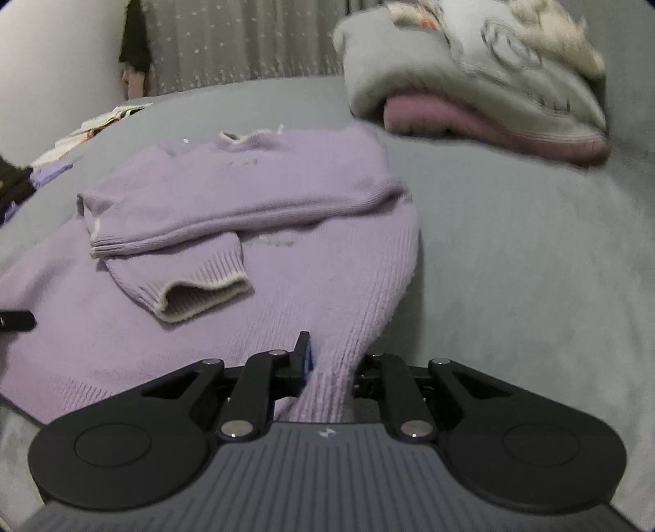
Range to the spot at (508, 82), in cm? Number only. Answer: 41.9
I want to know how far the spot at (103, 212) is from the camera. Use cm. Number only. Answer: 30.6
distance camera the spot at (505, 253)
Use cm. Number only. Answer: 25.2
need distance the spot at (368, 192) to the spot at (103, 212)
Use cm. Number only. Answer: 32.5
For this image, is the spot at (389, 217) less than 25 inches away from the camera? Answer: yes
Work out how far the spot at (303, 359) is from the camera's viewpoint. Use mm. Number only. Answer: 101
